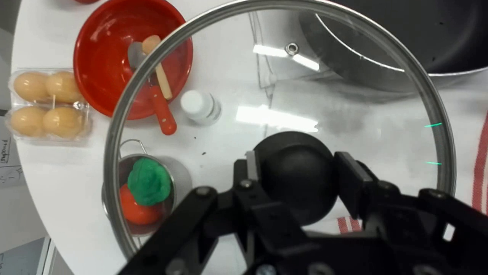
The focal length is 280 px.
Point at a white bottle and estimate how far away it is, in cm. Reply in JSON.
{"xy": [200, 105], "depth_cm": 32.6}
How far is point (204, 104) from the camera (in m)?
0.33
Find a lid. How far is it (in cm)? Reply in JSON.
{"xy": [260, 68], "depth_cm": 39.2}
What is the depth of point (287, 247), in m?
0.08
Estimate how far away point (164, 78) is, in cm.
35.6
